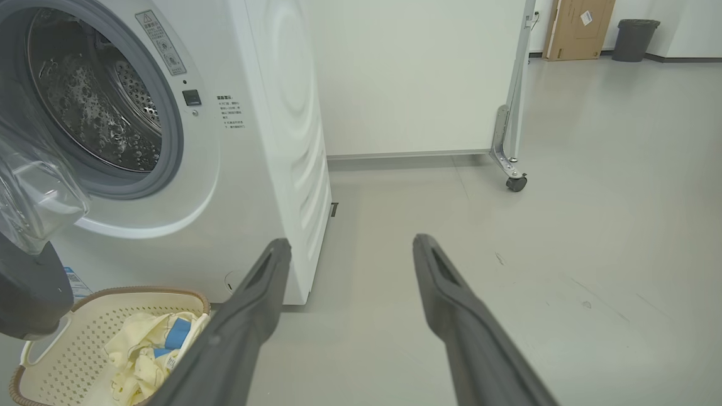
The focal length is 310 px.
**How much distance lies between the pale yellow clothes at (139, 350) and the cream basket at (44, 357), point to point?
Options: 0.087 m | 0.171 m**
0.171 m

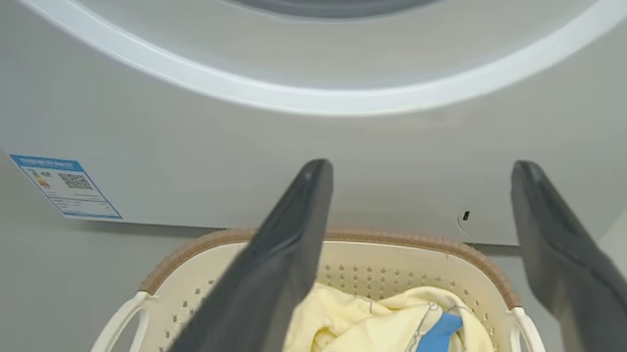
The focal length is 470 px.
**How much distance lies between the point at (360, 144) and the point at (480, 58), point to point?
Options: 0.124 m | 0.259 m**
0.124 m

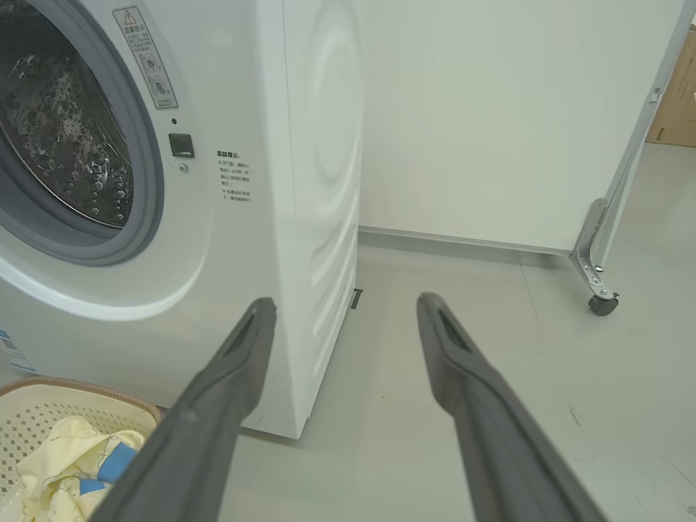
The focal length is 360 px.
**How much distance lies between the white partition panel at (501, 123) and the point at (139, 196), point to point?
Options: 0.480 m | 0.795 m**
0.795 m

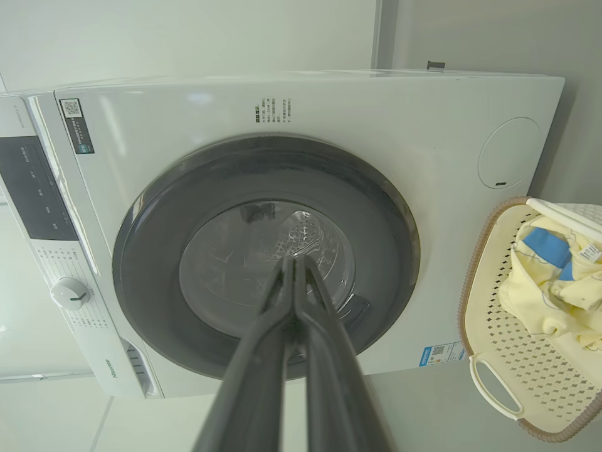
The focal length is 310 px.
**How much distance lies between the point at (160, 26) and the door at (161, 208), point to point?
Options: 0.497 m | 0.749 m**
0.749 m

